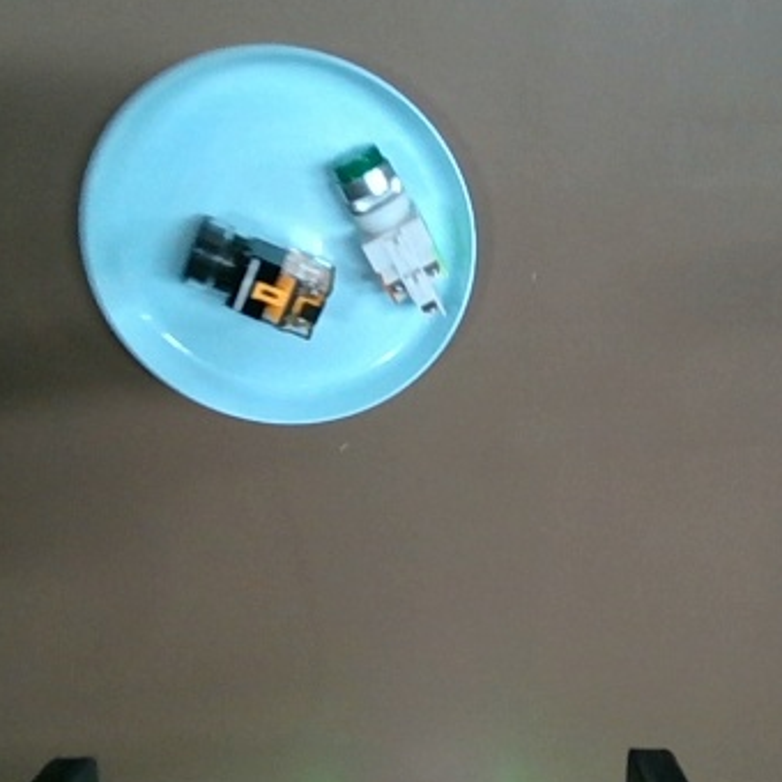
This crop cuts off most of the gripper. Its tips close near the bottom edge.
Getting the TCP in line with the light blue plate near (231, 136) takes 7.9 cm left and 17.7 cm up.
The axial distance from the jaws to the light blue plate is 25.9 cm.
